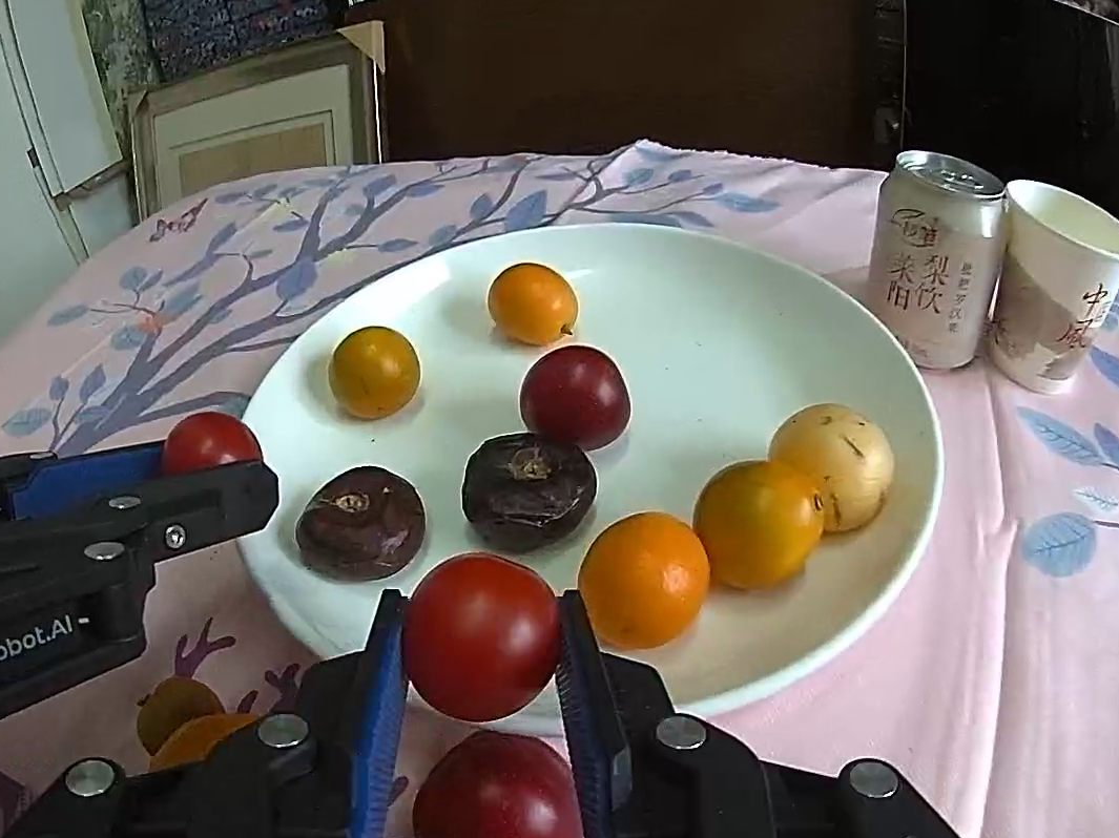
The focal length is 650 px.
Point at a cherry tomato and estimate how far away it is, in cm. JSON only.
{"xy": [481, 629], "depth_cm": 10.2}
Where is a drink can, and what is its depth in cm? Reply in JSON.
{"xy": [937, 254], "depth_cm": 21.2}
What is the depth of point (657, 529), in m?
0.16
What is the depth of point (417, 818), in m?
0.13
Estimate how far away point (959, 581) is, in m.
0.17
